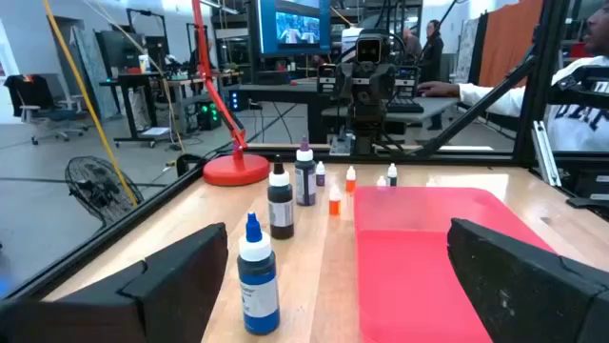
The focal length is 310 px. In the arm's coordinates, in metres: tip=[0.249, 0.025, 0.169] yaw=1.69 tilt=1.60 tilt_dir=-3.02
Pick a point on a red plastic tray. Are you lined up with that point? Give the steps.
Red plastic tray: pixel (415, 306)
Spot straight below the gripper: below the picture
Gap right in the picture ≈ 0.099 m
Gap up in the picture ≈ 0.165 m
Picture right, in the arm's axes = (cos(yaw), sin(yaw)) = (cos(1.69), sin(1.69)) = (-0.119, 0.993)
Picture up, in the arm's axes = (-sin(yaw), cos(yaw)) = (-0.993, -0.119)
Move = gap right · picture right + gap up · picture up = 0.099 · (-0.119, 0.993) + 0.165 · (-0.993, -0.119) = (-0.176, 0.079) m
New position = tip + move = (0.249, 0.025) + (-0.176, 0.079) = (0.073, 0.104) m
Distance to move = √((-0.176)² + 0.079²) = 0.193 m
Lined up (within 0.02 m)? 0.193 ≥ 0.02, so no
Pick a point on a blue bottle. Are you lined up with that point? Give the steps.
Blue bottle: pixel (257, 267)
Spot straight below the gripper: below the picture
Gap right in the picture ≈ -0.056 m
Gap up in the picture ≈ 0.129 m
Picture right, in the arm's axes = (cos(yaw), sin(yaw)) = (cos(1.69), sin(1.69)) = (-0.119, 0.993)
Picture up, in the arm's axes = (-sin(yaw), cos(yaw)) = (-0.993, -0.119)
Move = gap right · picture right + gap up · picture up = -0.056 · (-0.119, 0.993) + 0.129 · (-0.993, -0.119) = (-0.121, -0.071) m
New position = tip + move = (0.249, 0.025) + (-0.121, -0.071) = (0.128, -0.046) m
Distance to move = √((-0.121)² + (-0.071)²) = 0.140 m
Lined up (within 0.02 m)? 0.140 ≥ 0.02, so no
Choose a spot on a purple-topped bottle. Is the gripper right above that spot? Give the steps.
Purple-topped bottle: pixel (305, 165)
Spot straight below the gripper: below the picture
Gap right in the picture ≈ -0.016 m
Gap up in the picture ≈ 0.395 m
Picture right, in the arm's axes = (cos(yaw), sin(yaw)) = (cos(1.69), sin(1.69)) = (-0.119, 0.993)
Picture up, in the arm's axes = (-sin(yaw), cos(yaw)) = (-0.993, -0.119)
Move = gap right · picture right + gap up · picture up = -0.016 · (-0.119, 0.993) + 0.395 · (-0.993, -0.119) = (-0.390, -0.063) m
New position = tip + move = (0.249, 0.025) + (-0.390, -0.063) = (-0.141, -0.038) m
Distance to move = √((-0.390)² + (-0.063)²) = 0.395 m
Lined up (within 0.02 m)? 0.395 ≥ 0.02, so no
